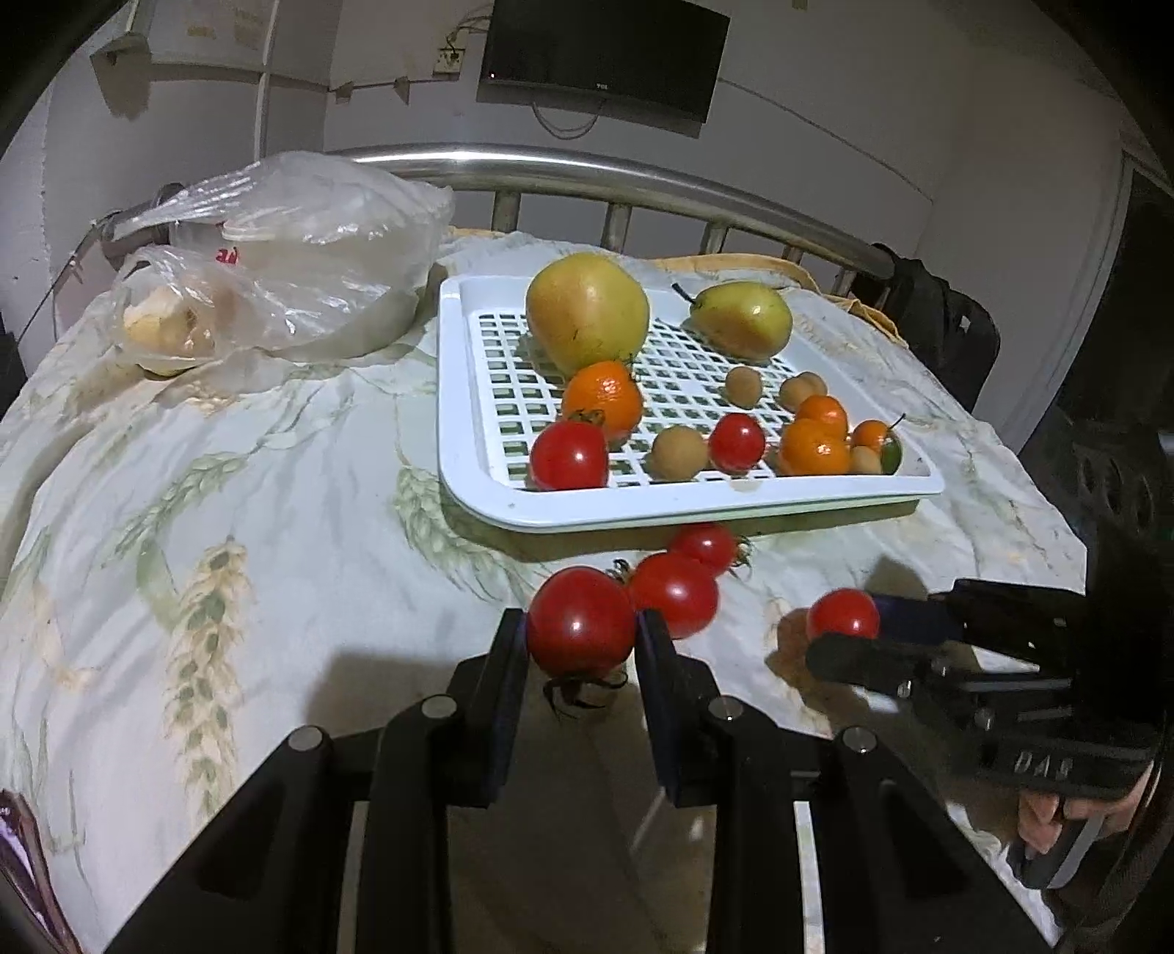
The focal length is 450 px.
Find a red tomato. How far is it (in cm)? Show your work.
Location: (580, 621)
Edge pixels: (527, 626), (634, 626)
Size in the image = 634 - 527 = 107 px
Physical size ≈ 2.7 cm
Distance = focal length × physical size / size in the image = 450 × 2.7 / 107 = 11.4 cm
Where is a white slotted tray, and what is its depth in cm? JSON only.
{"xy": [469, 412], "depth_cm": 18.0}
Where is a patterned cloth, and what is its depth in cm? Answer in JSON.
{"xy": [220, 514], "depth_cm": 14.8}
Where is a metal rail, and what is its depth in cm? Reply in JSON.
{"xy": [587, 173], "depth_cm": 41.5}
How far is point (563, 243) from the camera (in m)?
0.45
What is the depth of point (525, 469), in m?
0.20
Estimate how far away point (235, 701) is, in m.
0.10
